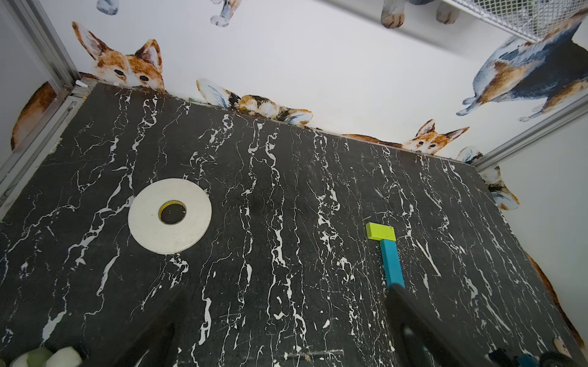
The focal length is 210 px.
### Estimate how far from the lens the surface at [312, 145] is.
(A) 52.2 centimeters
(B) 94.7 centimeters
(A)

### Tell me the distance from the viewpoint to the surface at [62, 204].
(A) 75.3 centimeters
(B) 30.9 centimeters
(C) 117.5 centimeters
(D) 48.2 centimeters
(B)

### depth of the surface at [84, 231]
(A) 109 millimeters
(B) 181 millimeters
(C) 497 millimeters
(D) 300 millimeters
(D)

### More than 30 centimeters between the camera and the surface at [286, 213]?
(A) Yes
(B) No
(A)

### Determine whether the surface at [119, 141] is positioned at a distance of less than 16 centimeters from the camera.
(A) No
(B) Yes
(A)

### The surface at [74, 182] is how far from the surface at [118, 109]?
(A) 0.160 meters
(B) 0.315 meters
(A)

